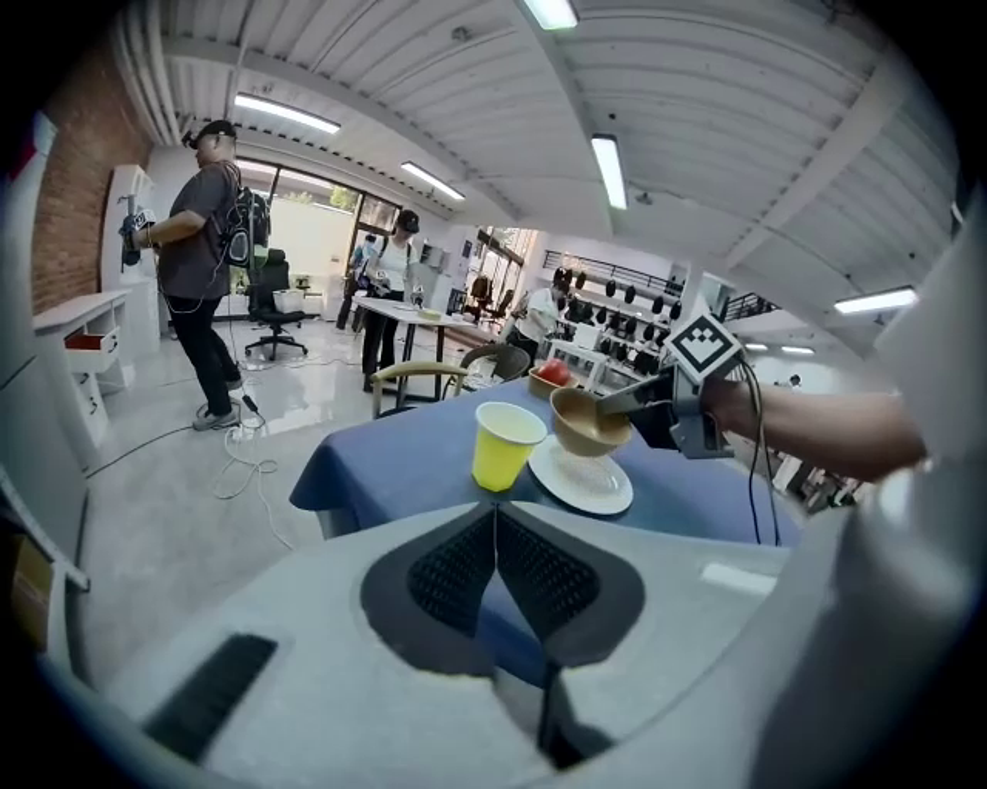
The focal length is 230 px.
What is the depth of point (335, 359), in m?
2.282
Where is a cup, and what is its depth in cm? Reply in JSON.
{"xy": [506, 443], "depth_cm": 20.8}
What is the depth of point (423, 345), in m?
3.540
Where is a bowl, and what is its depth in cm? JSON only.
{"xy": [589, 421], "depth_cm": 31.7}
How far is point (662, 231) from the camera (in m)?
2.749
